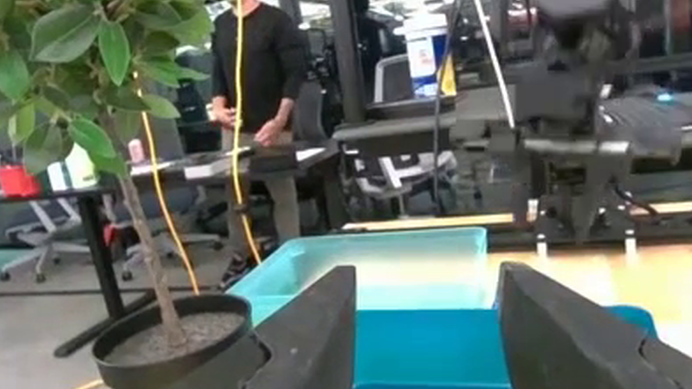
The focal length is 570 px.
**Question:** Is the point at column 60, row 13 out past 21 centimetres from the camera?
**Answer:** Yes

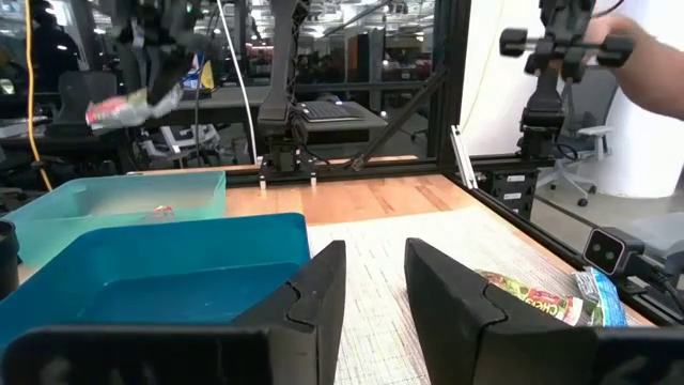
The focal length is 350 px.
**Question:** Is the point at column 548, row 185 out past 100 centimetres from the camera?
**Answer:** Yes

